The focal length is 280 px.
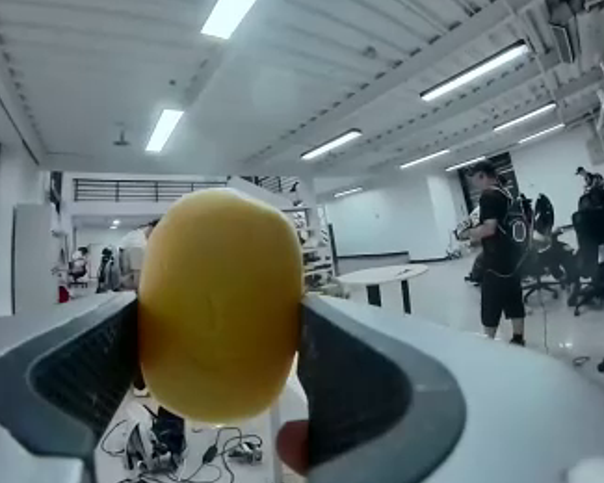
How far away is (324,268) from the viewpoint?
200.73 inches

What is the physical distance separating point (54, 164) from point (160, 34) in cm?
306.4

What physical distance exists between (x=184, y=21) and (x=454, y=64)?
284.7 cm

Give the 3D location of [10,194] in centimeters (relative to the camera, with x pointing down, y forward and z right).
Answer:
(-28.7, 187.0, -294.7)

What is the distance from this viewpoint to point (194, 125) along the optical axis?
116.99 inches

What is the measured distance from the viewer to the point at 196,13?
128.0 cm

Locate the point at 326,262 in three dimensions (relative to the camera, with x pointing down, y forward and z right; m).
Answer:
(0.375, 5.117, 0.422)

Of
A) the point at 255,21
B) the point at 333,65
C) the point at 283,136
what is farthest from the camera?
the point at 283,136

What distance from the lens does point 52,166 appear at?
289.2 cm

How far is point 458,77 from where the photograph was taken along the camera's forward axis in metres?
2.246

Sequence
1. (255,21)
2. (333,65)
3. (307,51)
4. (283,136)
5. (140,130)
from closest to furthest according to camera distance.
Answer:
(255,21)
(307,51)
(333,65)
(140,130)
(283,136)

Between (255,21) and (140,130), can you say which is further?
(140,130)

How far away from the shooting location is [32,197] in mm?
2630

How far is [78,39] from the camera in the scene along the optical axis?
44.85 inches

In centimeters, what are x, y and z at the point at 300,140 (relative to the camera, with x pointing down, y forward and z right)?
(-139.7, 377.8, 1.4)

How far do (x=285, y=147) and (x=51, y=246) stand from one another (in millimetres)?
3344

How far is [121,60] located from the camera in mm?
1498

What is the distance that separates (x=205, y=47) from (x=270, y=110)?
55.29 inches

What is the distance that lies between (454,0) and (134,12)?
7.763 ft

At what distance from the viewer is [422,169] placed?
5.551 m

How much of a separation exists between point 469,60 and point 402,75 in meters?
0.940

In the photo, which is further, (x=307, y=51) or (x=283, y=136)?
(x=283, y=136)

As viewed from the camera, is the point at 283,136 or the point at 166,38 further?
the point at 283,136
